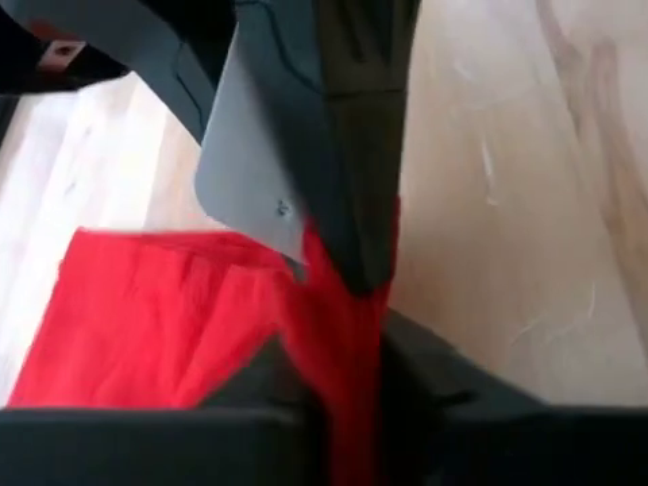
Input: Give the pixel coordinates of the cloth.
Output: (159, 336)
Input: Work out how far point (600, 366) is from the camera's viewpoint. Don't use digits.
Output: eighty-eight millimetres
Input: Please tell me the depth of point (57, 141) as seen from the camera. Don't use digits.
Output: three hundred sixteen millimetres
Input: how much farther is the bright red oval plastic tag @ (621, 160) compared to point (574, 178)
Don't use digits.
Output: not in view
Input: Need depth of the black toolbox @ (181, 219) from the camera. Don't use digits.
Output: black toolbox not visible
